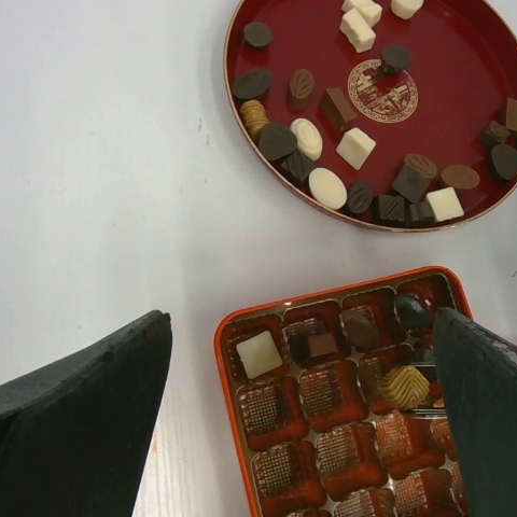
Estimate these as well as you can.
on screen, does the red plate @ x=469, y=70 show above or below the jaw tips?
Above
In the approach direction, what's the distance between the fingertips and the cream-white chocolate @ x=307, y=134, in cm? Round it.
26 cm
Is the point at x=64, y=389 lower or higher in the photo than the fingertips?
Lower
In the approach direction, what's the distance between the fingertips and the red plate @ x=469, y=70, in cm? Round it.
37 cm
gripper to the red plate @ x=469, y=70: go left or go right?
Right
